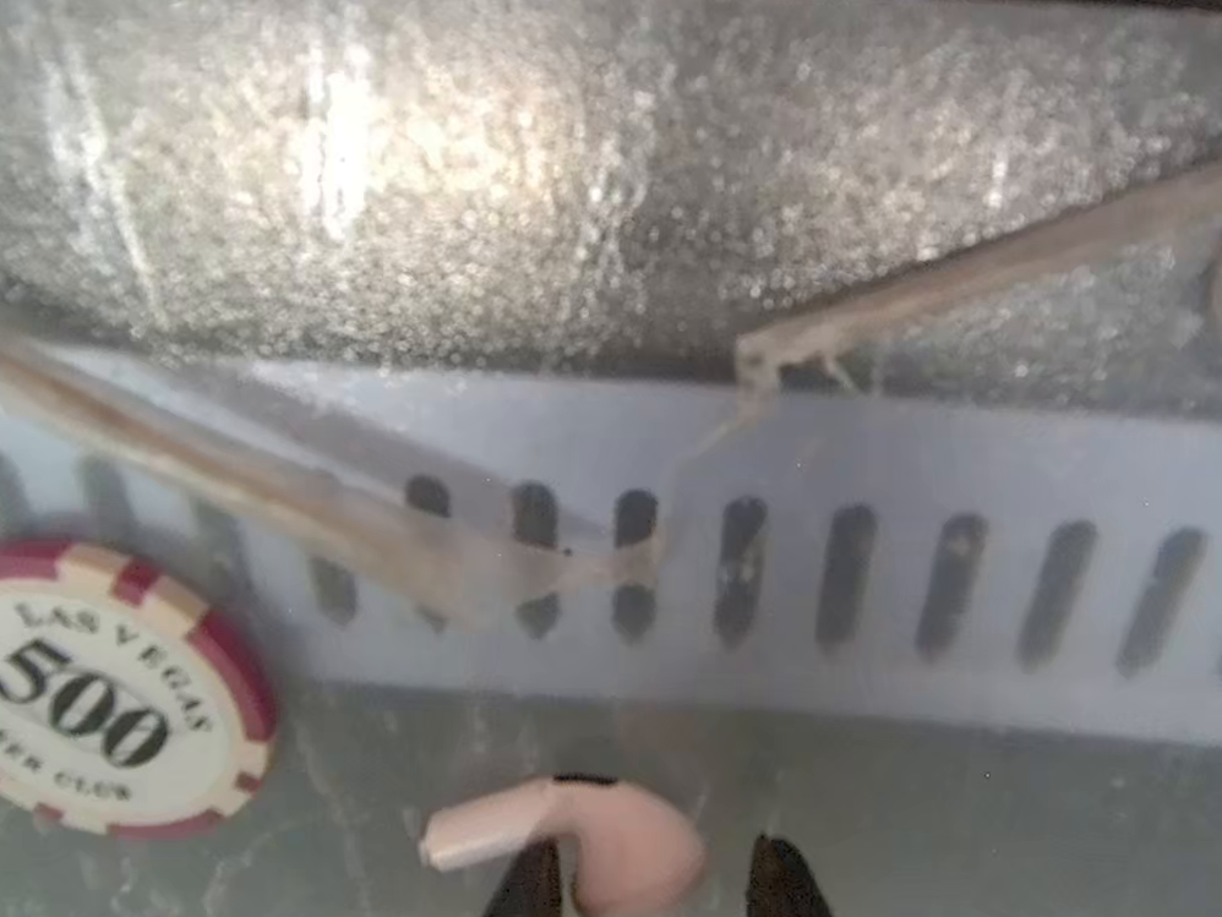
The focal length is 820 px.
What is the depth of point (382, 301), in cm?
7.4
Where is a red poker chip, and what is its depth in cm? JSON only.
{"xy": [86, 684], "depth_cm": 9.0}
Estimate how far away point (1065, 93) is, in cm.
6.4
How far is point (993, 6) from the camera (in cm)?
6.1
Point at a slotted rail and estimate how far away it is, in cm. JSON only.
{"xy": [1136, 596], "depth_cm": 8.4}
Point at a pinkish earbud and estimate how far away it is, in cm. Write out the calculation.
Pixel: (600, 842)
Edge pixels: (464, 802), (696, 882)
Size in pixels = √((696 - 464)² + (882 - 802)²) = 245 px
True size ≈ 3.1 cm
Depth = focal length · true size / size in pixels = 820 · 3.1 / 245 = 10.4 cm
